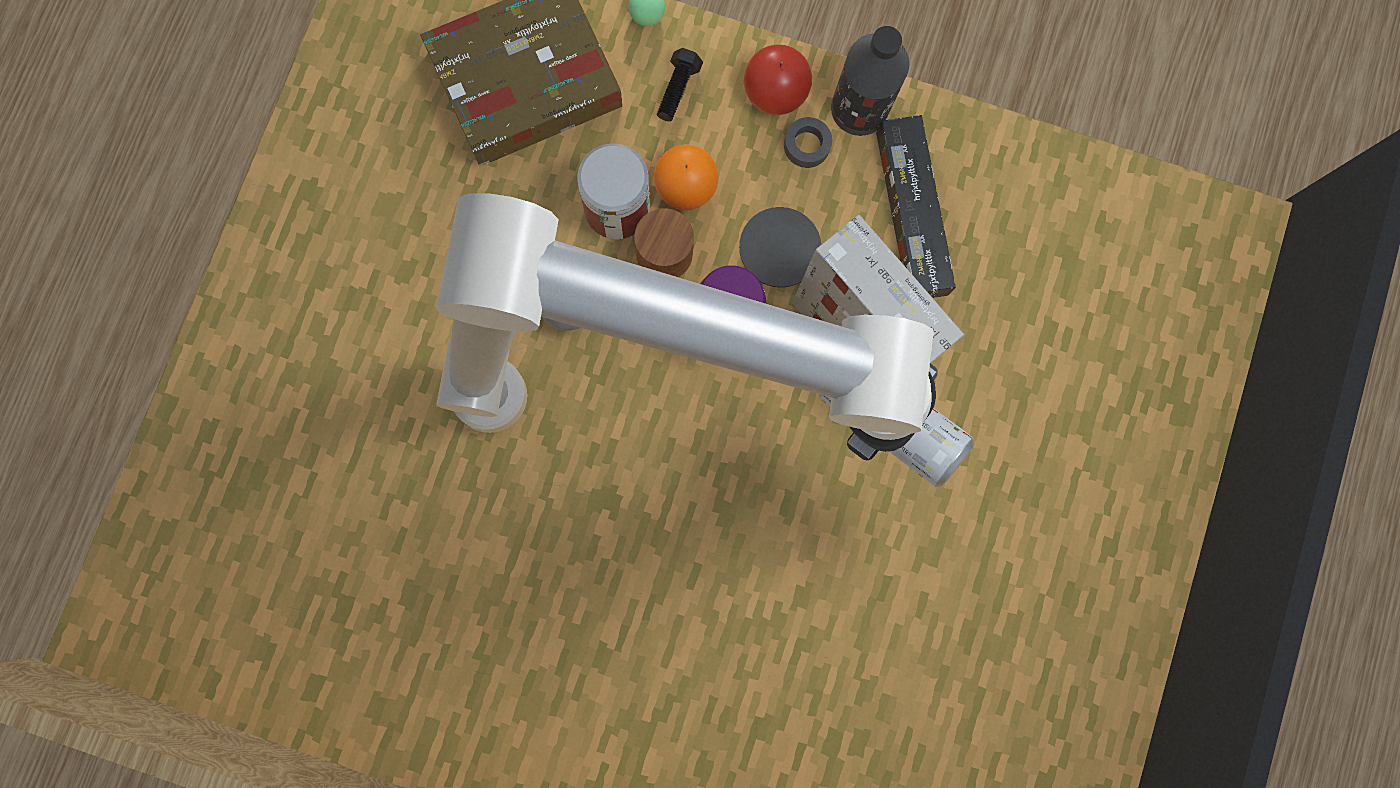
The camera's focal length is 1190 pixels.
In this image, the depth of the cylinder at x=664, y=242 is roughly 1.27 meters.
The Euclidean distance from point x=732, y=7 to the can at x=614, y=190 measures 1.01 meters.
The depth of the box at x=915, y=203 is 1.31 meters.
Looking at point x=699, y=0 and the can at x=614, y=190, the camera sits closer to the can at x=614, y=190.
